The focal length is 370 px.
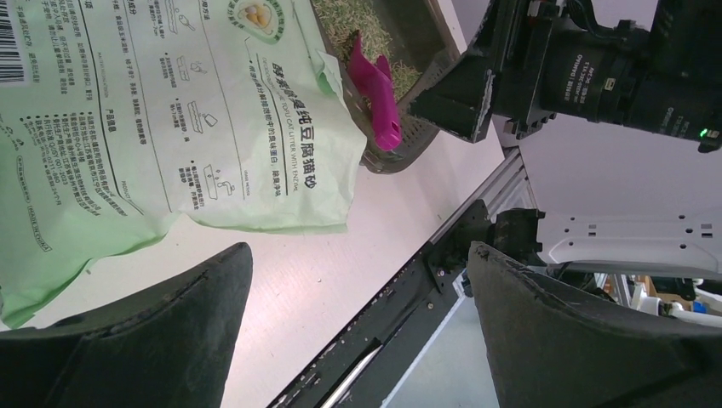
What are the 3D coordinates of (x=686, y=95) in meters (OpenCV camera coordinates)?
(0.186, -0.063, 0.208)

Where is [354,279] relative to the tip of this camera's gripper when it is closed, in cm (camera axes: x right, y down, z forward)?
(-0.9, 7.7, 32.3)

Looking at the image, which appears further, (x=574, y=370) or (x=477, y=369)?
(x=477, y=369)

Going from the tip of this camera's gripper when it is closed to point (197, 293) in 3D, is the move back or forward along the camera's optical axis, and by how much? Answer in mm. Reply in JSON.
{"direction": "back", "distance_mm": 50}

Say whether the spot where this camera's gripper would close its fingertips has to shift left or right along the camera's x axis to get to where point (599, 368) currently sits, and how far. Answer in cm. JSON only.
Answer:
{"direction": "right", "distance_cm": 4.5}

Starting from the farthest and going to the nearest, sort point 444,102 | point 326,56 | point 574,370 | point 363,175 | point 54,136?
point 363,175 > point 326,56 > point 444,102 > point 54,136 > point 574,370

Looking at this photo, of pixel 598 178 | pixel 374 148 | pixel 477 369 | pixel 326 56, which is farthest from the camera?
pixel 598 178

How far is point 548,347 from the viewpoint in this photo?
85 millimetres

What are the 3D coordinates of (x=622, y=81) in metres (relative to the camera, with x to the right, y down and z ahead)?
(0.160, -0.077, 0.223)

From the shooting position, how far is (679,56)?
7.43 inches

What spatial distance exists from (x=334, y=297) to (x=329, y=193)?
0.605ft

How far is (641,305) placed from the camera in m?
1.26

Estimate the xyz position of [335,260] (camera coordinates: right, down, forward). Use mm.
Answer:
(-34, 68, 454)

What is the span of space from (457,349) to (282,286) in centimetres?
34.9

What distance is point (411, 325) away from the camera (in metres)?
0.53

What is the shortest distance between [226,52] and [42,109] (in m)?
0.12

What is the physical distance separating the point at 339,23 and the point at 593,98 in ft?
1.12

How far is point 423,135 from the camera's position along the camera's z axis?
46.9cm

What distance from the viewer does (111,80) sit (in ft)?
0.80

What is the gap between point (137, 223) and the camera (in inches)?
9.86

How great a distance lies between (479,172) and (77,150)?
2.038ft

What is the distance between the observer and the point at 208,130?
0.24 meters

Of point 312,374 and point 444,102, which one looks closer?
point 444,102

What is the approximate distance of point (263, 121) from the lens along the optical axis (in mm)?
261

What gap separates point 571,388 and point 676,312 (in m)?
1.56

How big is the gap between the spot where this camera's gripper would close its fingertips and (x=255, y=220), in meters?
0.16

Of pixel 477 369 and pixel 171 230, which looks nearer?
pixel 171 230
